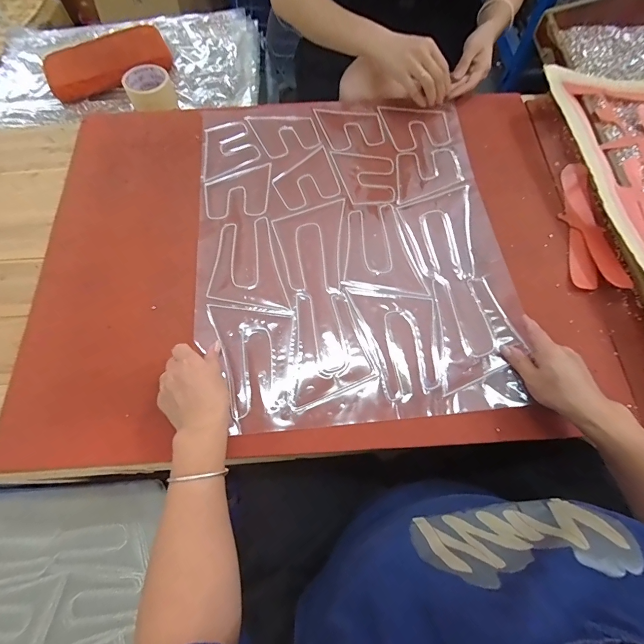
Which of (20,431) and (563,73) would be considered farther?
(563,73)

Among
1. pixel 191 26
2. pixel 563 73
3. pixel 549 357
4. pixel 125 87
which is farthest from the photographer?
pixel 191 26

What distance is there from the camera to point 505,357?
0.456 meters

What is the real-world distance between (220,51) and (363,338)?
801 mm

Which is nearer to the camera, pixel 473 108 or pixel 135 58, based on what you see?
pixel 473 108

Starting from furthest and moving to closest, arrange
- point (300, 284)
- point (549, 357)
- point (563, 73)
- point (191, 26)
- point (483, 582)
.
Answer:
point (191, 26), point (563, 73), point (300, 284), point (549, 357), point (483, 582)

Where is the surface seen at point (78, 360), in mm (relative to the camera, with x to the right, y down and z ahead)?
(-308, 48, 454)

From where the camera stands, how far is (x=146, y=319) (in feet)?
1.631

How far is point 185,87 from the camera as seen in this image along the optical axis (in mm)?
797

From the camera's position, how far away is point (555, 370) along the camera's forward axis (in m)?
0.397

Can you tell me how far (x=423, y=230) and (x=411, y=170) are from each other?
0.127m

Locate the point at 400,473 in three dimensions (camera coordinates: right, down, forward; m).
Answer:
(0.115, 0.221, 0.524)

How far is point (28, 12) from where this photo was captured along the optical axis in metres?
1.382

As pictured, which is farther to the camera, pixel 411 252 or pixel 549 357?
pixel 411 252

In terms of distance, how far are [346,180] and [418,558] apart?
0.520 metres

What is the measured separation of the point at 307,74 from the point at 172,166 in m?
0.511

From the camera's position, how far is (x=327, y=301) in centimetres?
50.1

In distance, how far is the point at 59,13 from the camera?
55.34 inches

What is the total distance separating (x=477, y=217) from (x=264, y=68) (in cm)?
137.1

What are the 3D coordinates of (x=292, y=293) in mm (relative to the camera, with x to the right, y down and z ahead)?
(-42, -41, 508)

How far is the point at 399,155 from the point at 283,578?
2.178 ft

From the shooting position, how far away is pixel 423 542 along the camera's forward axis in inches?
11.00

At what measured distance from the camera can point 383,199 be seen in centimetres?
57.3
